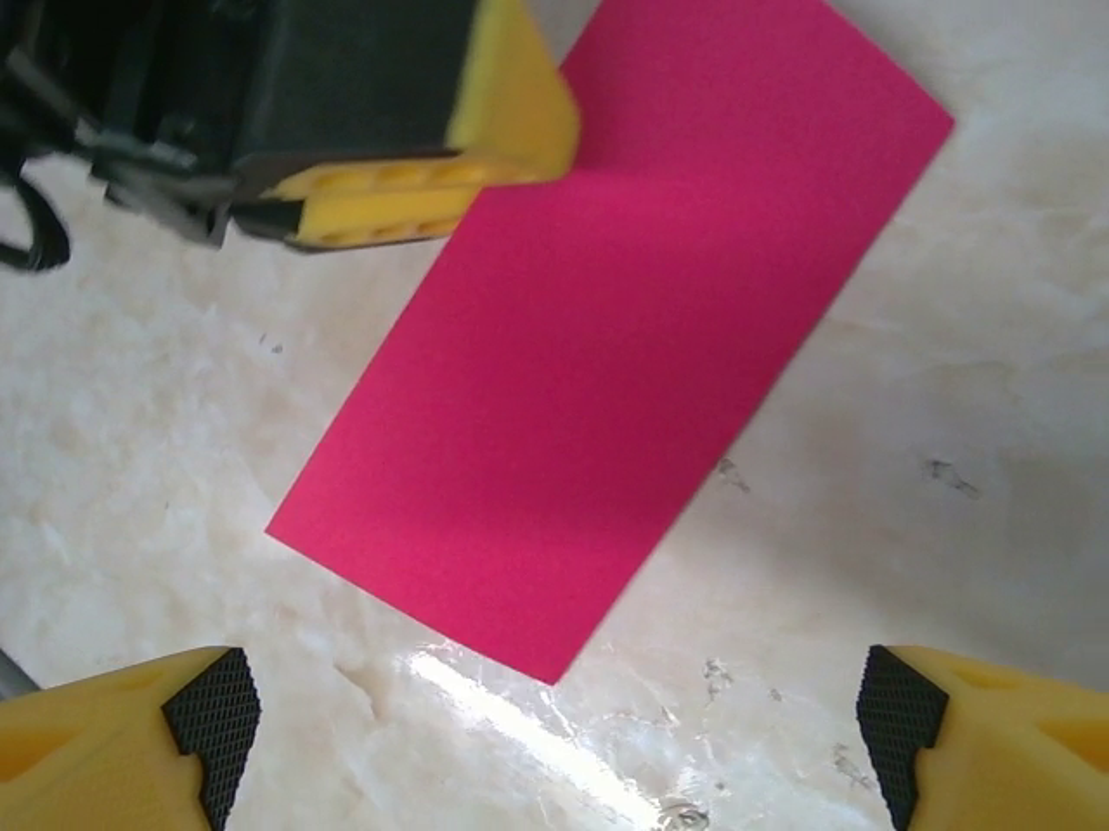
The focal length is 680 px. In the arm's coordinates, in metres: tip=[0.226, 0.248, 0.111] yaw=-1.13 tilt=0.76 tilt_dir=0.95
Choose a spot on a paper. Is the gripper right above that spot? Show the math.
Paper: pixel (610, 315)
Where the gripper would land: (715, 619)
Offset right in the image ≈ -0.016 m
Offset up in the image ≈ 0.077 m
Image right, in the arm's axes = (cos(yaw), sin(yaw)) = (cos(-1.13), sin(-1.13)) = (0.427, -0.904)
Image up, in the arm's axes = (-sin(yaw), cos(yaw)) = (0.904, 0.427)
Move = offset right * image right + offset up * image up = -0.016 * (0.427, -0.904) + 0.077 * (0.904, 0.427) = (0.063, 0.047) m
Target = tip + move = (0.226, 0.248) + (0.063, 0.047) = (0.289, 0.295) m
Distance to move = sqrt(0.063^2 + 0.047^2) = 0.079 m
Lined up (within 0.02 m)? 0.079 >= 0.02, so no
